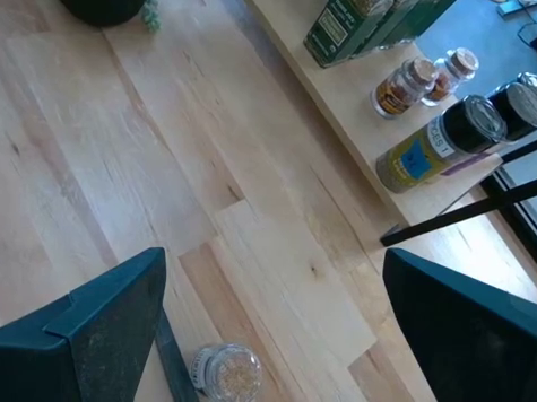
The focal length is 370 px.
The move that takes the tool tip to the spice jar at (399,92), in its own frame, is 15.0 centimetres right, 2.8 centimetres up and 29.1 centimetres forward.
